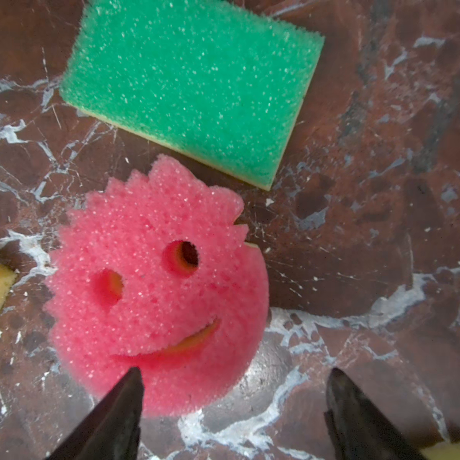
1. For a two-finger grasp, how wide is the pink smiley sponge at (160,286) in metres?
The pink smiley sponge at (160,286) is roughly 0.101 m across.
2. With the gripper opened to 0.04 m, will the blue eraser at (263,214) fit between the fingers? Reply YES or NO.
This photo doesn't show any blue eraser.
